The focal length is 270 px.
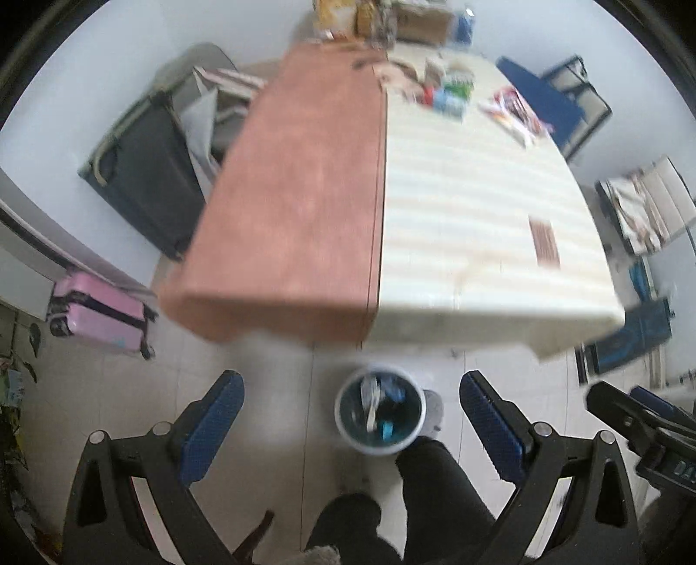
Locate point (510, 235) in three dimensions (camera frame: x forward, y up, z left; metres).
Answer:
(0.342, 0.089, -0.232)

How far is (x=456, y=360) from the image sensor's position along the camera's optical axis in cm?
98.3

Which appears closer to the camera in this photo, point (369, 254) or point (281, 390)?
point (369, 254)

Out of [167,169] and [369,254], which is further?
[167,169]

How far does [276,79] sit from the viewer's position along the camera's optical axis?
0.537 metres

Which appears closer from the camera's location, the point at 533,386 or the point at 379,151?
the point at 379,151

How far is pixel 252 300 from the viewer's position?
33.1 centimetres

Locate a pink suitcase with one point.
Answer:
(102, 313)

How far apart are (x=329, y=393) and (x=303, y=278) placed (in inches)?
28.56

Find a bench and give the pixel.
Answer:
[643,204]

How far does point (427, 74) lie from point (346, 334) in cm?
59.8

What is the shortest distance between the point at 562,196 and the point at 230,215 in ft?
1.987

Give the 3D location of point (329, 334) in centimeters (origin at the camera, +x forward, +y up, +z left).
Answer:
(46.7, -6.7, 4.1)

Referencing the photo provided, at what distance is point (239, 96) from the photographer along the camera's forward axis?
779mm

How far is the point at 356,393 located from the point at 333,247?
56.7 cm

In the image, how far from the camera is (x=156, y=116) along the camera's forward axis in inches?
25.64

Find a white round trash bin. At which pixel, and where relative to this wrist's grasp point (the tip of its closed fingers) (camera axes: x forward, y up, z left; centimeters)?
[379,411], offset (61.2, -30.8, -7.9)

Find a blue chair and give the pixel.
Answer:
(553, 100)

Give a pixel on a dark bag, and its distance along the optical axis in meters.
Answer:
(144, 173), 0.727 meters

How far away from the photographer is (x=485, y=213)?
1.163ft

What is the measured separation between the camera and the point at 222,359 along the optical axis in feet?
3.179

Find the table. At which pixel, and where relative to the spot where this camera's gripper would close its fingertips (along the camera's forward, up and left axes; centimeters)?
(470,217), offset (22.0, 14.8, -16.9)

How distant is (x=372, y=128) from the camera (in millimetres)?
429
